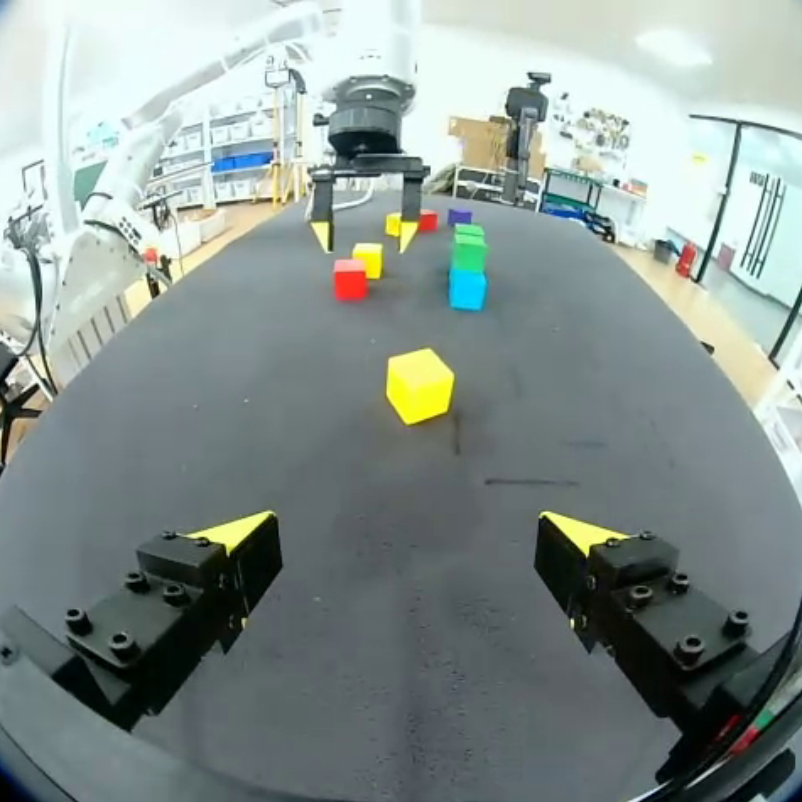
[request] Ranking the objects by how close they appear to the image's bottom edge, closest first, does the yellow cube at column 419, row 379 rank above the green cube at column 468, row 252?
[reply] yes
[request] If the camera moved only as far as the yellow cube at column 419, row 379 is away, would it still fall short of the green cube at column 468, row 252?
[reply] yes
